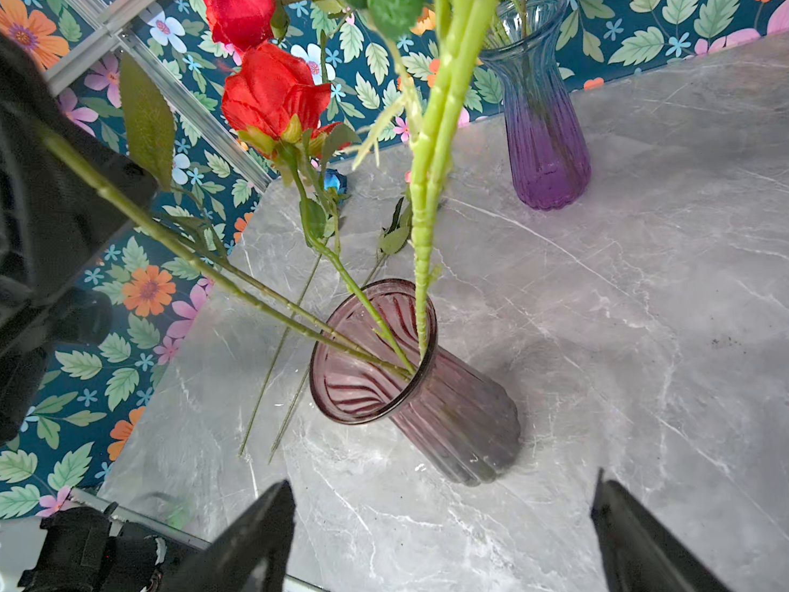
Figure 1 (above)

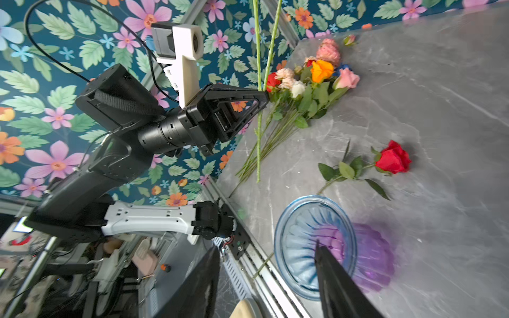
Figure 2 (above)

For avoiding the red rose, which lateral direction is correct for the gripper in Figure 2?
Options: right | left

left

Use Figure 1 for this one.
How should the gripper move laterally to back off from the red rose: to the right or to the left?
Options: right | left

right

